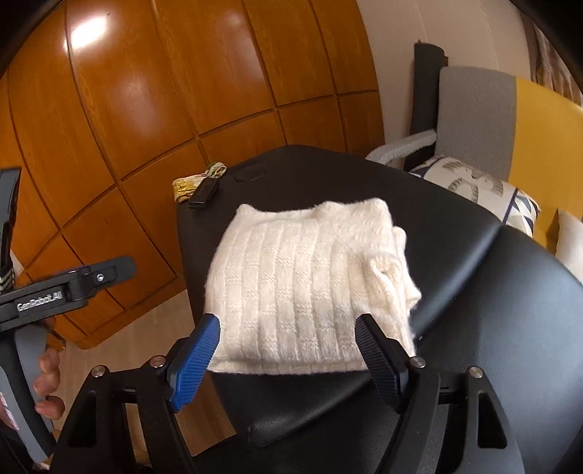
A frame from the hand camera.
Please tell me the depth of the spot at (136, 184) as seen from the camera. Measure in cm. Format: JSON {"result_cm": 72.7}
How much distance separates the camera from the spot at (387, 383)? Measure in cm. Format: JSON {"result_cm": 7.4}
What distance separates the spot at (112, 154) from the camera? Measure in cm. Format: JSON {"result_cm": 61.0}
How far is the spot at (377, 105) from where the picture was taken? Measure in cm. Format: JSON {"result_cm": 110.1}
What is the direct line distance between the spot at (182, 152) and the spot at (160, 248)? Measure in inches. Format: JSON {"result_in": 17.4}
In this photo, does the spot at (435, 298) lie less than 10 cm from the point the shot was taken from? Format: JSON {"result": false}
